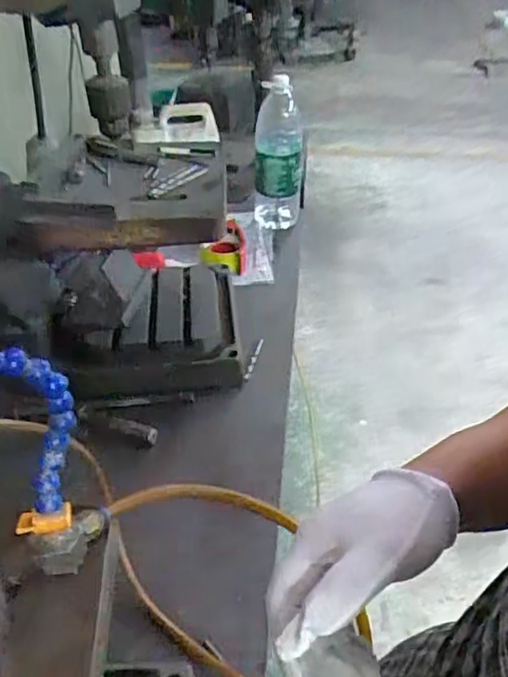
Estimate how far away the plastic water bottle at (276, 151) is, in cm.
132.4
